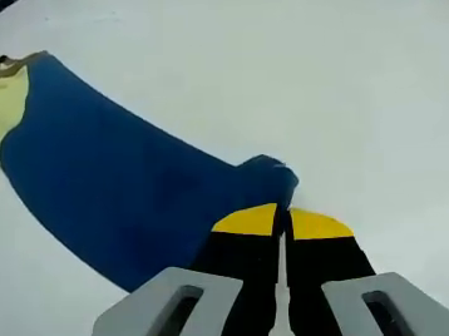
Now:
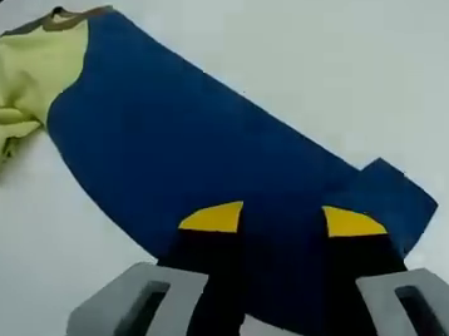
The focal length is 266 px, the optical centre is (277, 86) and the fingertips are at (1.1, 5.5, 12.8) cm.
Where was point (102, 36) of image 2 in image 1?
[39, 81]
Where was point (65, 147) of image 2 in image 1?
[17, 180]
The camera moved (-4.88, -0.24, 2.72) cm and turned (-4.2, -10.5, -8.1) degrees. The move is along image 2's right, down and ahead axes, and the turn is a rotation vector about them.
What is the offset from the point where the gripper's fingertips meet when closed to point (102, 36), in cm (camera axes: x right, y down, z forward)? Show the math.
Match in image 1: (39, 81)
Lens distortion: too large to triangulate
Depth: about 24.9 cm
Right of the camera: about -19.8 cm
Down from the camera: about -5.6 cm
Offset = (right, down, depth) - fingertips = (-19.8, -5.6, 24.9) - (1.1, 5.5, 12.8) = (-20.9, -11.1, 12.1) cm
Between the fingers? no
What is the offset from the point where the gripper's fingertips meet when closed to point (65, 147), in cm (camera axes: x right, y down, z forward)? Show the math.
Match in image 1: (17, 180)
Lens distortion: too large to triangulate
Depth: about 14.6 cm
Right of the camera: about -15.6 cm
Down from the camera: about 4.5 cm
Offset = (right, down, depth) - fingertips = (-15.6, 4.5, 14.6) - (1.1, 5.5, 12.8) = (-16.7, -1.0, 1.8) cm
Between the fingers? no
